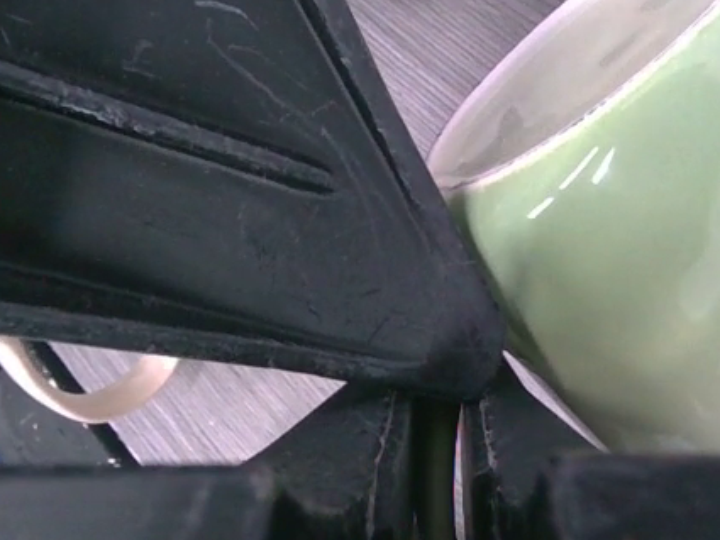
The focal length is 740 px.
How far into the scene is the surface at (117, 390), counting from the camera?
~12.6 inches.
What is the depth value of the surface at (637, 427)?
~4.0 inches.
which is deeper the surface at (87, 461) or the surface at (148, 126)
The surface at (87, 461).
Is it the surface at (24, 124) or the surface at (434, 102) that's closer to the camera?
The surface at (24, 124).
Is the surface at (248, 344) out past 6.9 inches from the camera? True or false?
False.
